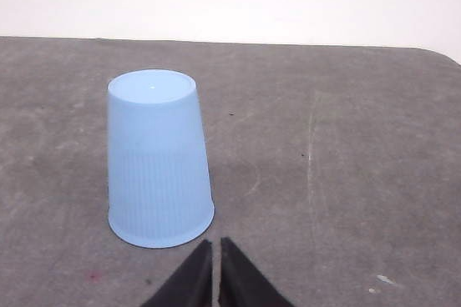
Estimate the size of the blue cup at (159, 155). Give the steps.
Real size ≈ 12.5 cm
Endpoints: (159, 69), (161, 247)
Size in pixels = √((161 - 159)² + (247 - 69)²) = 178 px
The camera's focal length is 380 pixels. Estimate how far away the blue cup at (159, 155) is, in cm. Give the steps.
Depth = focal length · real size / size in pixels = 380 · 12.5 / 178 = 26.7 cm
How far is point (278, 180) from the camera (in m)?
0.343
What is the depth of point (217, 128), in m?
0.423
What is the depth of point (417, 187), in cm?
34.0
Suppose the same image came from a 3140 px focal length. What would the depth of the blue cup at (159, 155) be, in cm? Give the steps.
Depth = focal length · real size / size in pixels = 3140 · 12.5 / 178 = 220.5 cm
